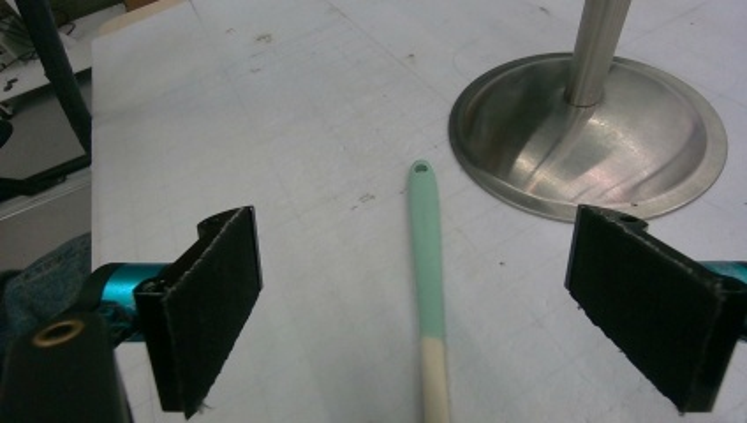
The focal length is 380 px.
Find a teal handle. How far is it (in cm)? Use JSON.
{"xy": [423, 189], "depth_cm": 21.3}
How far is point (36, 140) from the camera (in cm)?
163.3
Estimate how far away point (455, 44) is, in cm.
30.7
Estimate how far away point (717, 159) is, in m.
0.195
